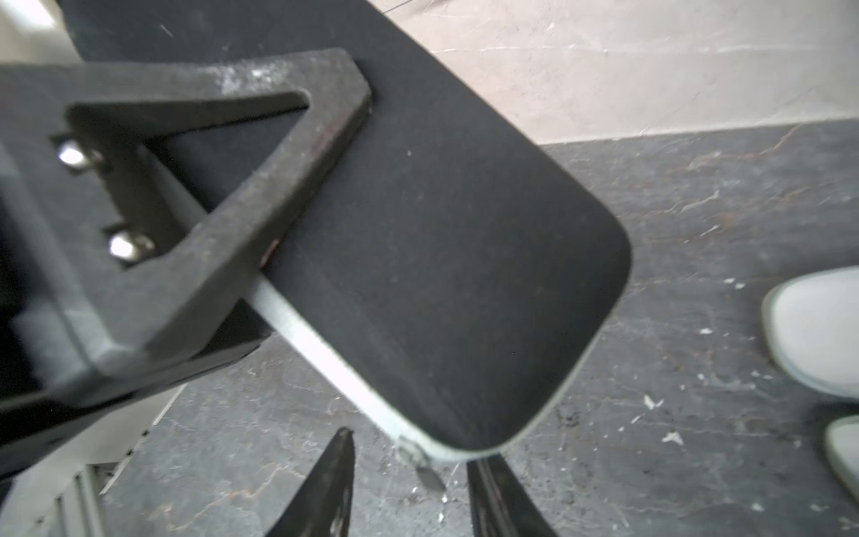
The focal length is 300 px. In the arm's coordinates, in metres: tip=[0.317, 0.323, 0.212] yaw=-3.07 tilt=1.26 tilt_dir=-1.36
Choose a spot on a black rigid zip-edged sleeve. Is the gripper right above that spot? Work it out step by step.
Black rigid zip-edged sleeve: at (441, 232)
Spot straight below the gripper: (519, 523)
Gap right in the picture ≈ 0.026 m (as if seen from straight overhead; perspective puts the point's pixel left of the landing spot)
Gap up in the picture ≈ 0.032 m
Picture right, in the arm's axes = (cos(yaw), sin(yaw)) = (cos(-3.07), sin(-3.07)) = (-0.997, -0.072)
Picture up, in the arm's axes = (-sin(yaw), cos(yaw)) = (0.072, -0.997)
Move = gap right * picture right + gap up * picture up = 0.026 * (-0.997, -0.072) + 0.032 * (0.072, -0.997) = (-0.024, -0.034) m
Target = tip + move = (0.317, 0.323) + (-0.024, -0.034) = (0.293, 0.289) m
Distance to move = sqrt((-0.024)^2 + (-0.034)^2) = 0.042 m
Lined up (within 0.02 m)? 0.042 >= 0.02, so no
